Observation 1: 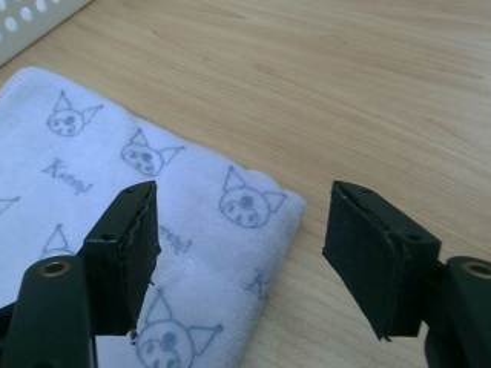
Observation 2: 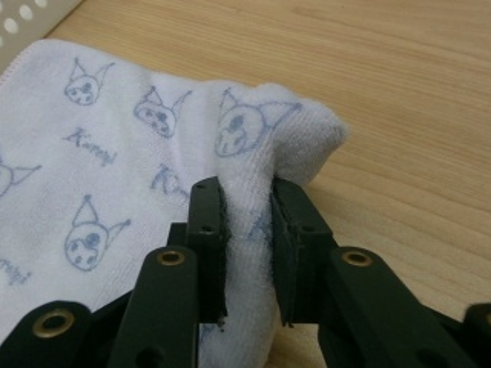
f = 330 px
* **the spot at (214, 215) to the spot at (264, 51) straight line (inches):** 5.6
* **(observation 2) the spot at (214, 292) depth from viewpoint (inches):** 3.0
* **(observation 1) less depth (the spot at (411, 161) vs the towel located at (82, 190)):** towel located at (82, 190)
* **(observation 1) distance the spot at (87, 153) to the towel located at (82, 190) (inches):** 0.8
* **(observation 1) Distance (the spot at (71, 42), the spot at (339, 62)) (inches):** 8.1
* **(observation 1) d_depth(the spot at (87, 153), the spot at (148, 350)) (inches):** 1.7
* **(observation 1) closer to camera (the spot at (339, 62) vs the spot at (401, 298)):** spot at (401, 298)
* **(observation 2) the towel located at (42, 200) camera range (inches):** 4.5
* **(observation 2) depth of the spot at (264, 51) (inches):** 7.6
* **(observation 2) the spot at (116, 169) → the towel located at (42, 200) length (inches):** 1.1
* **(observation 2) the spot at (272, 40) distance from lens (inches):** 7.8
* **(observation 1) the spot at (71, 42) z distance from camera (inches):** 9.8
